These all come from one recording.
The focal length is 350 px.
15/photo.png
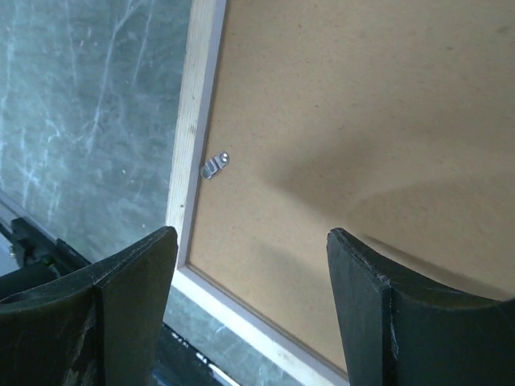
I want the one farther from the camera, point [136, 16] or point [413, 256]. Farther: point [136, 16]
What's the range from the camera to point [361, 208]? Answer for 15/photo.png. Around 155mm.
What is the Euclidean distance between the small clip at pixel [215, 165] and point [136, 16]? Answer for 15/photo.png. Looks like 112mm.
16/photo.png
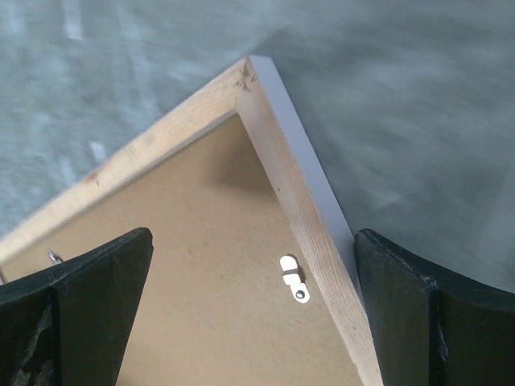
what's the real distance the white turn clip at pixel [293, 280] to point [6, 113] 258mm or so.
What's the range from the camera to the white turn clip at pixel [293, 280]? I'd estimate 168mm.
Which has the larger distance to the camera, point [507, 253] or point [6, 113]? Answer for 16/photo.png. I'd go with point [6, 113].
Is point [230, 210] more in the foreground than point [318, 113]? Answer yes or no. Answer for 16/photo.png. No.
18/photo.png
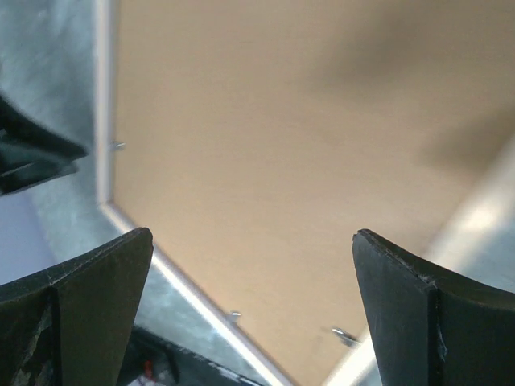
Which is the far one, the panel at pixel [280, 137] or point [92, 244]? Point [92, 244] lies farther out.
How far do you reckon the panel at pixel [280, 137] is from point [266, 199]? ~52mm
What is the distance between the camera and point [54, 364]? Close to 83mm.
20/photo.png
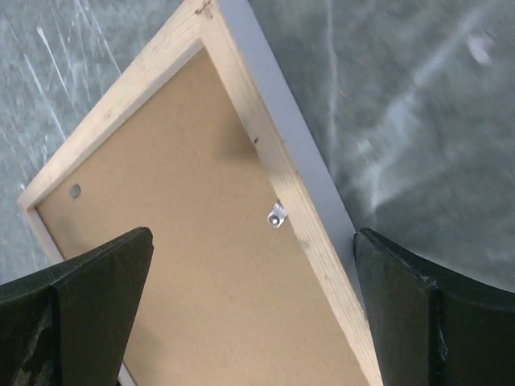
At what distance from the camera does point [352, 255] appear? It's about 147mm away.
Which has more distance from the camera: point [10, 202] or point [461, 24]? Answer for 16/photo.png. Point [10, 202] is farther.
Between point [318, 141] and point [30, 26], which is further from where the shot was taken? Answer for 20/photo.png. Point [30, 26].
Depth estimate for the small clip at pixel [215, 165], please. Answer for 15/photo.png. It's roughly 196mm from the lens.
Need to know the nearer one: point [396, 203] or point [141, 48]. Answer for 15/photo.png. Point [396, 203] is in front.
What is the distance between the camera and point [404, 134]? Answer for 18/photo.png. About 185mm from the camera.
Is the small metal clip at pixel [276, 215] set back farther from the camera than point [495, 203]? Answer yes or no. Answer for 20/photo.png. Yes.
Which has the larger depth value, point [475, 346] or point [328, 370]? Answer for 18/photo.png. Point [328, 370] sits farther back.
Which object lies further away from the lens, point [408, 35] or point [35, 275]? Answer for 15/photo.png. Point [35, 275] is the more distant one.
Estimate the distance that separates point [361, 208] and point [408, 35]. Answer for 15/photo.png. approx 72mm
